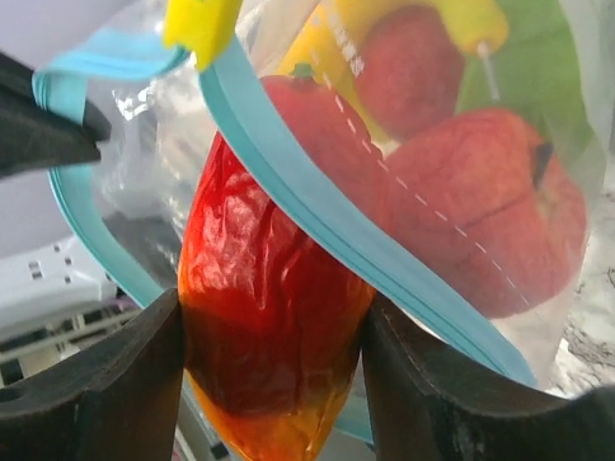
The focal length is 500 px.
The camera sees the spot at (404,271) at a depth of 102 mm.
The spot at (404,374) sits 86 mm from the camera.
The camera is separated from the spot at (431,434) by 71 mm.
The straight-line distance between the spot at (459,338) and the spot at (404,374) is 29 mm.
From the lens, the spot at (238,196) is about 111 mm away.
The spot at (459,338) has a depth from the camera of 110 mm.
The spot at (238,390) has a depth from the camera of 121 mm.
